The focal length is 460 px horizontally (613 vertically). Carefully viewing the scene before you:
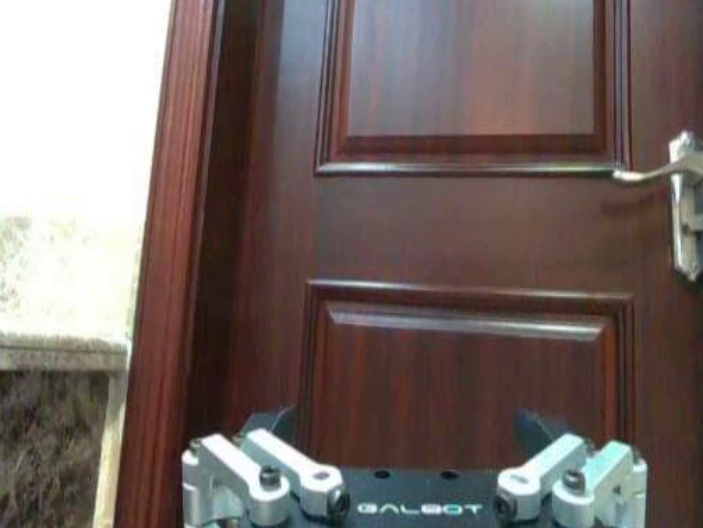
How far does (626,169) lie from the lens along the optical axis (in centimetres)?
58.9

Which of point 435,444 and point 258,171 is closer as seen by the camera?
point 435,444

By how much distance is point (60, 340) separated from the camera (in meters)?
0.509

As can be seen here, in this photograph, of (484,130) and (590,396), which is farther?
(484,130)

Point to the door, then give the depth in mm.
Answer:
(460, 208), 642 mm

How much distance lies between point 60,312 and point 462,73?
0.621m

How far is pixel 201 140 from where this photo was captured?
2.079 ft

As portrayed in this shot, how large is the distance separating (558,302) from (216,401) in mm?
486

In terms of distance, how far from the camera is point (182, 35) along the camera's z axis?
660 mm

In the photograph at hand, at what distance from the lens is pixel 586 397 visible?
565 millimetres

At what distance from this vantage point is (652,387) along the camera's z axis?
0.545m

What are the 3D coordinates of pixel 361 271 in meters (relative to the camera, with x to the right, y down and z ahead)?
(0.018, 0.008, 0.666)

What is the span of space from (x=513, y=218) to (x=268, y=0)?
19.11 inches

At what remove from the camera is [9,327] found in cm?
46.0

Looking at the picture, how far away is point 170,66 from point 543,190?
53.9cm

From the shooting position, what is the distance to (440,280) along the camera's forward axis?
635 millimetres

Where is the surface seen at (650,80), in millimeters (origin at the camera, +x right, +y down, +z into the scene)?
(415, -191, 597)
